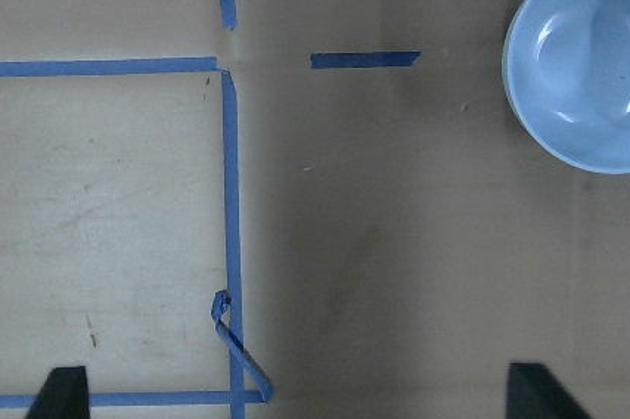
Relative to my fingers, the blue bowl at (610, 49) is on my right.
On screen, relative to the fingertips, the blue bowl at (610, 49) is higher.
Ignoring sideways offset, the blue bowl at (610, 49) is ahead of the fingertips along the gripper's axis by 29.9 centimetres.
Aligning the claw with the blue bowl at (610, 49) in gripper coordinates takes 22.6 centimetres right and 7.7 centimetres up.
